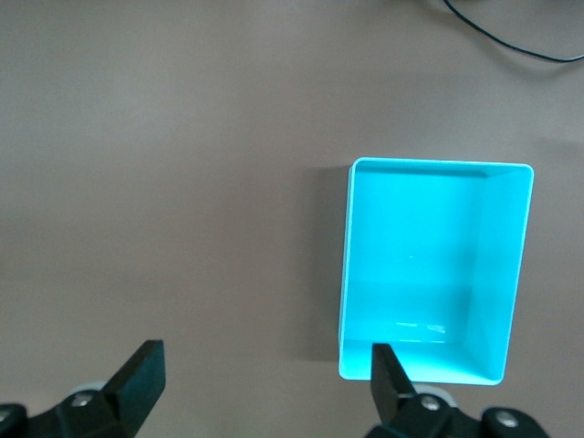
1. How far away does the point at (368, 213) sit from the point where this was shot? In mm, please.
Approximately 577 millimetres.
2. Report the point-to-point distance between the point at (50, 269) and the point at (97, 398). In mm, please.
Approximately 612 millimetres.
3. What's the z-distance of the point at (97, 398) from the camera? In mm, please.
Approximately 106 millimetres.
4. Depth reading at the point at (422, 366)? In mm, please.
Approximately 547 millimetres.
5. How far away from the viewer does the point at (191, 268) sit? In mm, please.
Approximately 598 millimetres.
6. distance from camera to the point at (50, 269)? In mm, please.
Approximately 602 millimetres.
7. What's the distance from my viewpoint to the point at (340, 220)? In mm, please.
Approximately 581 millimetres.
